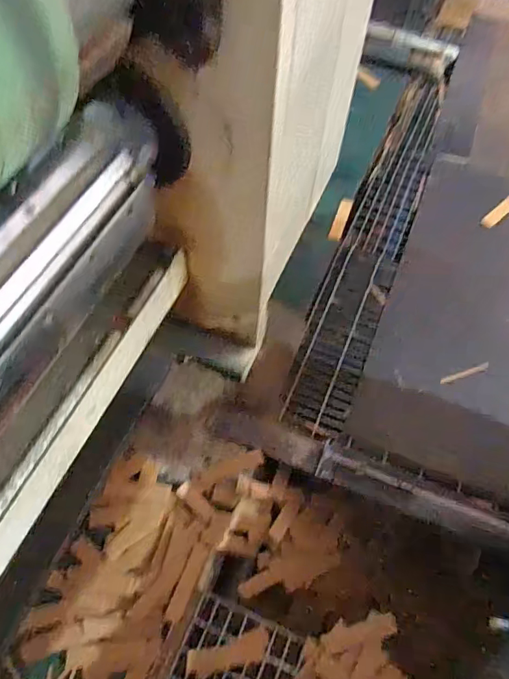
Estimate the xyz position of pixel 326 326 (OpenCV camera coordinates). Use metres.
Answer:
(0.215, -0.038, 1.425)

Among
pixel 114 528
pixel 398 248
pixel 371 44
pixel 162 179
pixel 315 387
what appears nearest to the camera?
pixel 162 179

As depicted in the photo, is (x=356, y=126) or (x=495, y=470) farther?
(x=356, y=126)

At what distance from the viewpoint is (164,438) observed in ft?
3.996

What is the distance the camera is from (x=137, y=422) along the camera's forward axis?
3.979ft

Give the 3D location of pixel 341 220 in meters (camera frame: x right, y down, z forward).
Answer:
(0.299, -0.409, 1.645)

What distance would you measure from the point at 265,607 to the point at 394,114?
1.778m

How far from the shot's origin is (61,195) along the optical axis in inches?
23.38

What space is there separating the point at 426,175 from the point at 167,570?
60.67 inches

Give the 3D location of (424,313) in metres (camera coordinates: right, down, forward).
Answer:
(0.530, -0.080, 1.493)

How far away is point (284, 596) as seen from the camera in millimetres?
1173

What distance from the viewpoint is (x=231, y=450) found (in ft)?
4.041

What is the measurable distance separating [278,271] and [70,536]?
77.6cm

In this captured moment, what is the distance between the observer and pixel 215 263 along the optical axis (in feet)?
3.408

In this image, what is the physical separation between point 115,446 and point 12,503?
0.438 meters

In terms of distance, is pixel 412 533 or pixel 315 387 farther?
pixel 315 387

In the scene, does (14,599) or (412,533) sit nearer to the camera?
(14,599)

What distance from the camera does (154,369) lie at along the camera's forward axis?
123.6cm

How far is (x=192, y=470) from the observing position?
1.177 meters

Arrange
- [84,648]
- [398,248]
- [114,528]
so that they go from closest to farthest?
[84,648] → [114,528] → [398,248]

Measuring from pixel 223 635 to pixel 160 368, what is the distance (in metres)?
0.624

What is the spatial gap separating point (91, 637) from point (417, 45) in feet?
7.872

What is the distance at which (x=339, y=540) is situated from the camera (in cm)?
120.8
